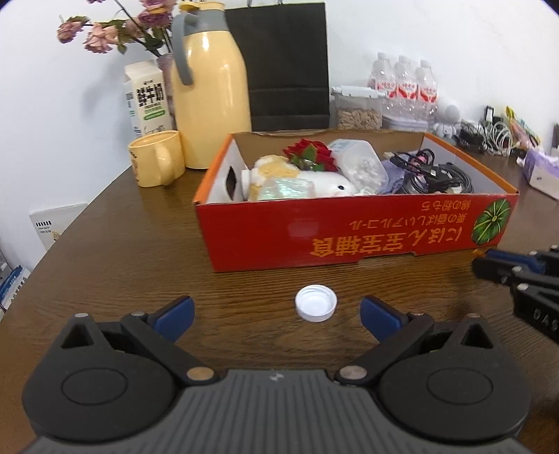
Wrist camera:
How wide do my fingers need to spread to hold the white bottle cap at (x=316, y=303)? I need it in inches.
1.2 in
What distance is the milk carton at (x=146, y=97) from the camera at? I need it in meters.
0.439 m
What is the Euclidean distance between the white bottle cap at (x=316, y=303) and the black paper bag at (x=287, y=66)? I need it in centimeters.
49.8 cm
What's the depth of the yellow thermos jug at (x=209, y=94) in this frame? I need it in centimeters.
37.7 cm
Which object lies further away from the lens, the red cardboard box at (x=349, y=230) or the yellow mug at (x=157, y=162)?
the yellow mug
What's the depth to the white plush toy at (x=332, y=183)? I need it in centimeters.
26.6 cm
